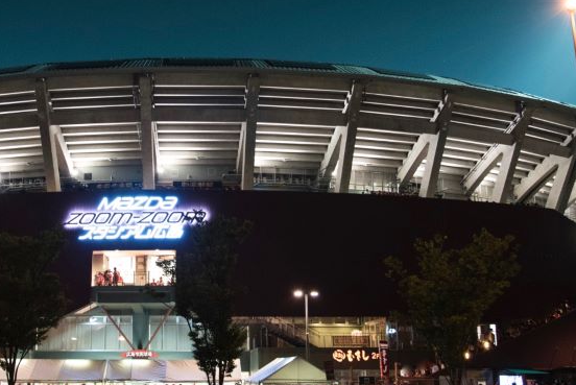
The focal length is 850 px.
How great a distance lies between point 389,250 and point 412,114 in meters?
8.64

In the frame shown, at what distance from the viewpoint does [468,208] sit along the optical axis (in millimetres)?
47009

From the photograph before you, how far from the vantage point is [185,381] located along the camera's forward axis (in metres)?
33.5

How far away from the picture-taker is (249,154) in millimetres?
46080

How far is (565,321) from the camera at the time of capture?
40.1 meters

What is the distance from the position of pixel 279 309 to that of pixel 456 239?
10298 mm

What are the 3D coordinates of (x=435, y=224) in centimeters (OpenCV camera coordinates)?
(768, 168, 4609)

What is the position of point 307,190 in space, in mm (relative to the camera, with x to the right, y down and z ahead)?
(1021, -132, 48245)

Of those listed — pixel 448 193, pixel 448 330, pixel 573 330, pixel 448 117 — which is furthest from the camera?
pixel 448 193

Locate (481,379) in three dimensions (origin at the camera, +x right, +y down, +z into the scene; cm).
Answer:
(850, 830, 3941)

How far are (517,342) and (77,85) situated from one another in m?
25.2

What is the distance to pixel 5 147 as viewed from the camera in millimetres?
50090

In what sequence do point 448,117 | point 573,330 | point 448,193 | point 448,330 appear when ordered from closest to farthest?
point 448,330 → point 573,330 → point 448,117 → point 448,193

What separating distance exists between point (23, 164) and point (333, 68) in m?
20.3

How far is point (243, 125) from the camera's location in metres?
47.1

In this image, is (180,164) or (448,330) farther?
(180,164)

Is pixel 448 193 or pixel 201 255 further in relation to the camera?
pixel 448 193

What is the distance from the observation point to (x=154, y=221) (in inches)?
1693

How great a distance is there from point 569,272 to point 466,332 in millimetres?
23756

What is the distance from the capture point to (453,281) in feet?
86.1

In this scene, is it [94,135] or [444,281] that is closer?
[444,281]

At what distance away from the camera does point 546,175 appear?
53376mm

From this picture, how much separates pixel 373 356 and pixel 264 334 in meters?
5.45
